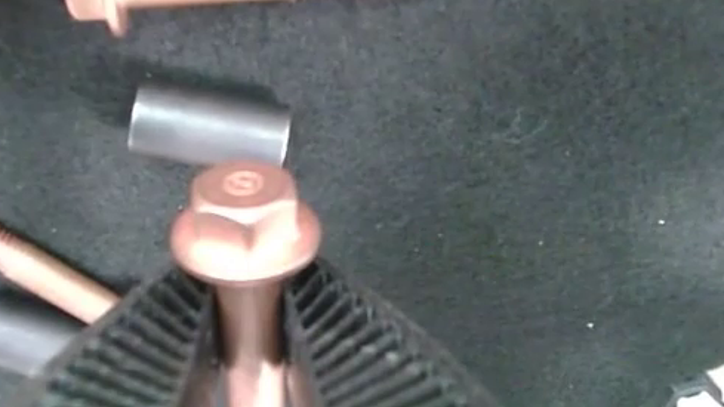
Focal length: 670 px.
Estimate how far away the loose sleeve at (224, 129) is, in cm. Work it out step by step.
True size ≈ 3.7 cm
Endpoints: (131, 117), (290, 138)
Size in pixels = sqrt((290 - 131)^2 + (138 - 117)^2) = 160 px
Distance = focal length * true size / size in pixels = 670 * 3.7 / 160 = 15.5 cm
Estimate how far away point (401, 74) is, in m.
0.162
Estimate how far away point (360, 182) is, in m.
0.175
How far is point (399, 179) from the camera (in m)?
0.175
